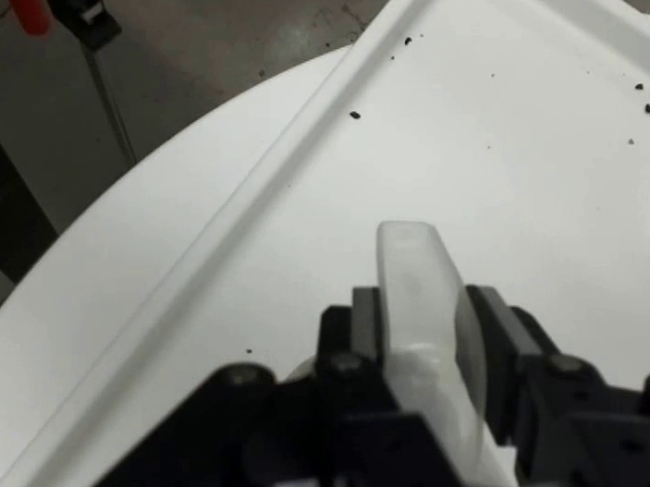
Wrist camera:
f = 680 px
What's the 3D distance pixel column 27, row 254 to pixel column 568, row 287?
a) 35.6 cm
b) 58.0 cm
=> b
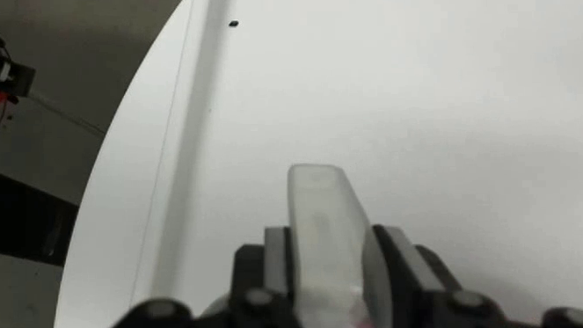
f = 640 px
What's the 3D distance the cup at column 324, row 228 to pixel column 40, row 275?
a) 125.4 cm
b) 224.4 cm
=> a
